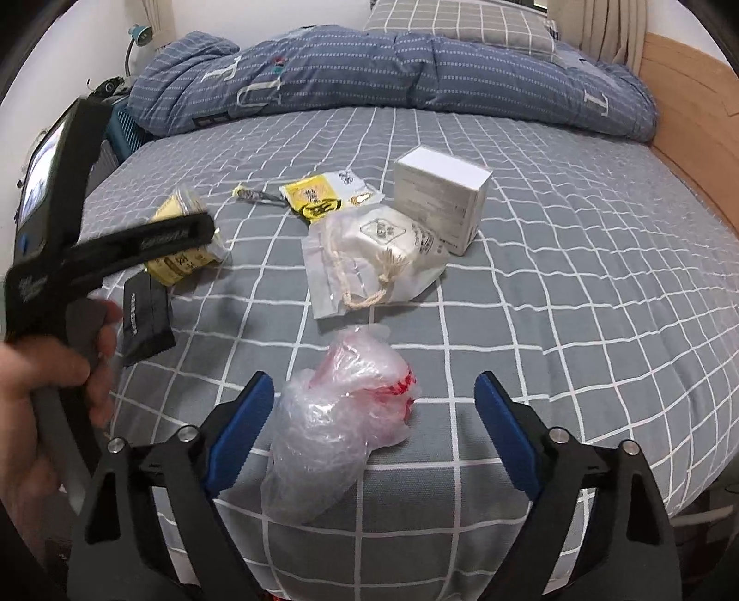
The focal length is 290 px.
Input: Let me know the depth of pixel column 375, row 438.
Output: around 4.3 in
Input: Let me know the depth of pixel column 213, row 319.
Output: around 8.0 in
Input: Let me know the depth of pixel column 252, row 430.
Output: around 3.5 in
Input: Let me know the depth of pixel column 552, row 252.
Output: around 9.4 in
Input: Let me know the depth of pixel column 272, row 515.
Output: around 4.3 in
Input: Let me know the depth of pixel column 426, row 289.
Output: around 8.3 in
